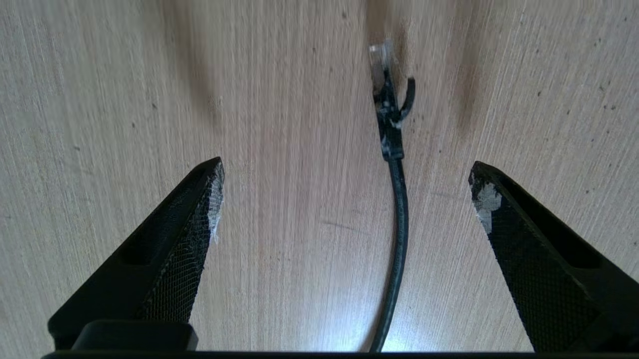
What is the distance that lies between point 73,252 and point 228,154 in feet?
0.29

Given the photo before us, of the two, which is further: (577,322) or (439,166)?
(439,166)

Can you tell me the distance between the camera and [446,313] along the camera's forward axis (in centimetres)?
16.4

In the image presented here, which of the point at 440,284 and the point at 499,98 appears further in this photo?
the point at 440,284

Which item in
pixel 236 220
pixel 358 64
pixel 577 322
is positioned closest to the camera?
pixel 577 322

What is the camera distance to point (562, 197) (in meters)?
0.14

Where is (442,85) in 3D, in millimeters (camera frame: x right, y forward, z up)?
(46, 120, 37)

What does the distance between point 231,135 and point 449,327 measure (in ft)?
0.47

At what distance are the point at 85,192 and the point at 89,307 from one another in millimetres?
94

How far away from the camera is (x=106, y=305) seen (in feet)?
0.20

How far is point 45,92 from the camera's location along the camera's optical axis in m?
0.12

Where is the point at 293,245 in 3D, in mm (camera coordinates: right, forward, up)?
(-11, 147, -28)

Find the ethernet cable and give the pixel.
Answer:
(397,209)

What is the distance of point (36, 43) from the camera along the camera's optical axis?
11.4 cm

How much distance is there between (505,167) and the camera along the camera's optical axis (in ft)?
0.43

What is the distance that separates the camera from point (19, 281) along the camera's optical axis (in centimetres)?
15.4

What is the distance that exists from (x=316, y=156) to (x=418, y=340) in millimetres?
115

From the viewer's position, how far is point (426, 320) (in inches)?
6.52
